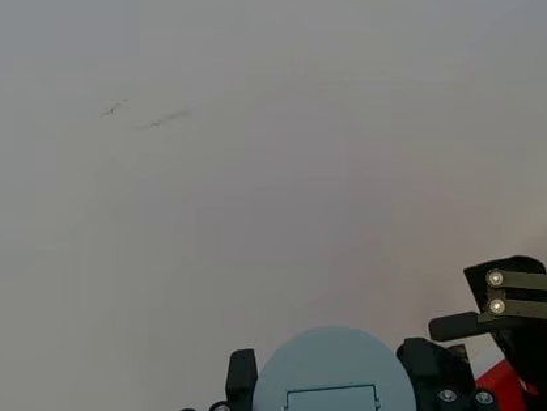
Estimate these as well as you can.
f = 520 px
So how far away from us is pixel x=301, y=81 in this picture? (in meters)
Maybe 0.405 m.
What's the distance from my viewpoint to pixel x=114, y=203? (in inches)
Maybe 14.9 in.
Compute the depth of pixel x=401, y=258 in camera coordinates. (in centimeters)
It's roughly 47.1 cm from the lens.
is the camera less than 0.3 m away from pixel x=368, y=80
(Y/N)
N
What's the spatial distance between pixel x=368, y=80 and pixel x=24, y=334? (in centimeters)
Roughly 32.5 cm in a straight line.
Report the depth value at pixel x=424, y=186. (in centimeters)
Depth: 46.3 cm.
